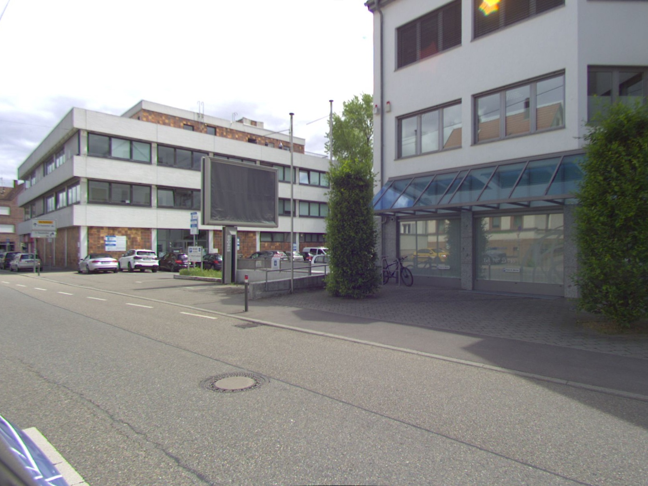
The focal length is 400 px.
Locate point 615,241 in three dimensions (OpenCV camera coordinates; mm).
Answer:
(5124, -18, 6882)

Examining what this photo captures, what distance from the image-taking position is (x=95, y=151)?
37.5 metres

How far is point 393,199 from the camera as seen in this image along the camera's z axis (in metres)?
14.8

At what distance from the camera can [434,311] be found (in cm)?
920

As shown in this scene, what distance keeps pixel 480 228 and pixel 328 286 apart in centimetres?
530

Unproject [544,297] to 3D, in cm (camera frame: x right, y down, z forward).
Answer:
(594, 142, 1064)

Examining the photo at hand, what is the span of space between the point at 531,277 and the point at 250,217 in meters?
12.0

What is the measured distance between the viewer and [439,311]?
29.9ft

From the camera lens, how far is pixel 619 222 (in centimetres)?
655

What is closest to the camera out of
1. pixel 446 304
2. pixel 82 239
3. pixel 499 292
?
pixel 446 304

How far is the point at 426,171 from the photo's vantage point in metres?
13.8

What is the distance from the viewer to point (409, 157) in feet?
46.7

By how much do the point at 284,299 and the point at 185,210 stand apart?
28824mm

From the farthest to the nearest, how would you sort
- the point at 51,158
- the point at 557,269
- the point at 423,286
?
1. the point at 51,158
2. the point at 423,286
3. the point at 557,269

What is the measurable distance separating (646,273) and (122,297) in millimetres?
14516

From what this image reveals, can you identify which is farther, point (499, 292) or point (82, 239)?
point (82, 239)

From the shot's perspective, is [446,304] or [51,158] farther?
[51,158]

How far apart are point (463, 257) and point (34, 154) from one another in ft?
165

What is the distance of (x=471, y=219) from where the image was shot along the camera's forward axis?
1251 centimetres

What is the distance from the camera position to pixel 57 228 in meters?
30.3

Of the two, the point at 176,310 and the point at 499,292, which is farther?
the point at 499,292

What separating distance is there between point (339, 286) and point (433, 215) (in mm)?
4488

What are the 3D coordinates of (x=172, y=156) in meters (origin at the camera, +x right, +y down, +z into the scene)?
(-15.50, -8.64, 42.25)
